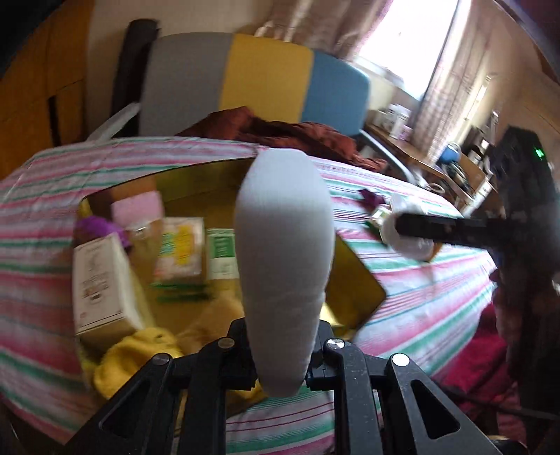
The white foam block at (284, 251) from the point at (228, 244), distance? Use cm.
The distance is about 18.5 cm.
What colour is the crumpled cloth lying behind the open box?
Reddish-brown
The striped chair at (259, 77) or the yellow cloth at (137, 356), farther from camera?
The striped chair is farther.
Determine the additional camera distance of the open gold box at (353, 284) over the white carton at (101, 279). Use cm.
Roughly 10.4 cm farther from the camera.
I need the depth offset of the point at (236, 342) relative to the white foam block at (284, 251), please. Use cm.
Depth difference is 3.6 cm.
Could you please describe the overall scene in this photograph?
An open box holding assorted items rests on a striped cloth, with a white rounded object held by a dark gripper in front of it. Behind the box are a crumpled reddish-brown cloth and a panel with grey, yellow and blue sections. A second dark robotic arm appears on the right, near a bright window with curtains.
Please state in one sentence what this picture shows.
The picture shows a dark gripper holding a white rounded object in front of an open box of assorted items on a striped cloth, with another robotic arm to the right.
